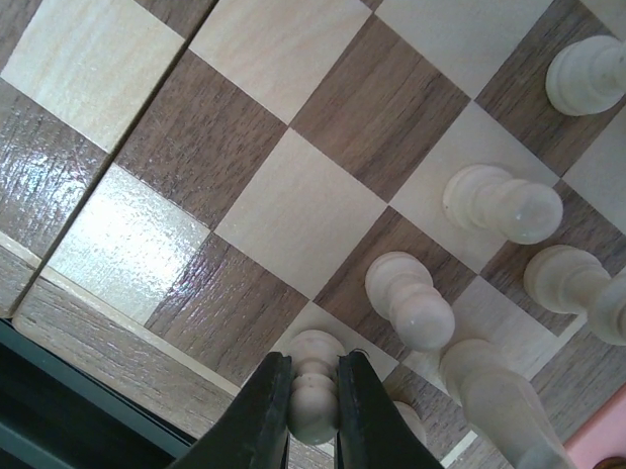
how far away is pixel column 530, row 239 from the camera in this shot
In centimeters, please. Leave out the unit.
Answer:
7
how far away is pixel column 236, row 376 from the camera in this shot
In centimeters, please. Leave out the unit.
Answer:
10
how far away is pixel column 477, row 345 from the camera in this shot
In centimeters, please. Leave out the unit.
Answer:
10
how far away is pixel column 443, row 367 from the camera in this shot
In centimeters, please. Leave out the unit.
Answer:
10
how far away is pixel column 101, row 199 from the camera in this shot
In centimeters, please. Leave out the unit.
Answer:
9
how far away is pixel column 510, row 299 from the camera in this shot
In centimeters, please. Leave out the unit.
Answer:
10
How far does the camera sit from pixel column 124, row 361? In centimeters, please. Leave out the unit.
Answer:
10
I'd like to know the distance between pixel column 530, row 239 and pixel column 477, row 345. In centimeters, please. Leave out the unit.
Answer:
4
